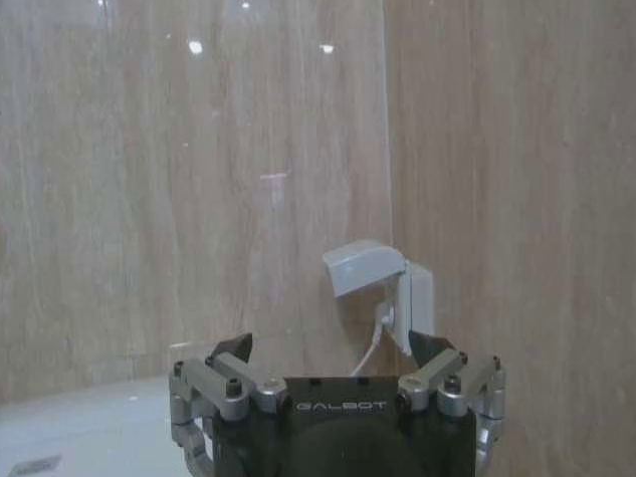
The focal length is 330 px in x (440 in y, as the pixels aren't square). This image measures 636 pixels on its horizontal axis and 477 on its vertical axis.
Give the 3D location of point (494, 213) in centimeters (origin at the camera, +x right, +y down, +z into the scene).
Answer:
(18.6, -2.0, 33.7)

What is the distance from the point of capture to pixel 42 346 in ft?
1.70

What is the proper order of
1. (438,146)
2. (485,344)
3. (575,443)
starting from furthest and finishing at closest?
1. (438,146)
2. (485,344)
3. (575,443)

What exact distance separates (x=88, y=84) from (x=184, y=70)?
0.16m

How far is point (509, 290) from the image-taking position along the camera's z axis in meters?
0.32

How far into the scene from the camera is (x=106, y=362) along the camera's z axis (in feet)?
1.74

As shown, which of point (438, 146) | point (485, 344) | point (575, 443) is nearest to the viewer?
point (575, 443)

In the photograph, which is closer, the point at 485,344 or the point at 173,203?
the point at 485,344

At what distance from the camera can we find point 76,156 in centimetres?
53.4

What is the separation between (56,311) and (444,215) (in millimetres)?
614

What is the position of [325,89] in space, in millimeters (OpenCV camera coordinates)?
(13, -205, 596)

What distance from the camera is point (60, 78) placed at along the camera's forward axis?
537 mm

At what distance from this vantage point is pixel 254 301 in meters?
0.57

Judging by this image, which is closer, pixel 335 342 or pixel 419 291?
pixel 419 291

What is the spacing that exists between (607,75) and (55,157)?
0.70 metres

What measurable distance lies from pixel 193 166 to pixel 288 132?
17.2 centimetres

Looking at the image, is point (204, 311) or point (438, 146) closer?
point (438, 146)

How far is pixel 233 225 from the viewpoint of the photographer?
0.56 metres

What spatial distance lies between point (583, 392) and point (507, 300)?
0.292 ft

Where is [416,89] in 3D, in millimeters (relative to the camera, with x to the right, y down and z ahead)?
(151, -171, 496)

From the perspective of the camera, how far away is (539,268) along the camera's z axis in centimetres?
28.2

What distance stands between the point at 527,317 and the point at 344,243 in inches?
13.12

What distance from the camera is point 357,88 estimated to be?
60.4cm
